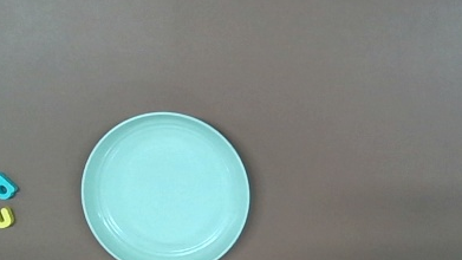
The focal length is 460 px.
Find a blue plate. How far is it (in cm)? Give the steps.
Position in the image: (164, 180)
Edge pixels: (82, 193), (248, 193)
Span in pixels = 248 − 82 = 166 px
Actual span ≈ 19.8 cm
Depth = focal length × actual span ÷ span in pixels = 460 × 19.8 ÷ 166 = 54.9 cm
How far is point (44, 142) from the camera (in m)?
0.555
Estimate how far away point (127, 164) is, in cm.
55.1
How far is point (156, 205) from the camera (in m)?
0.562
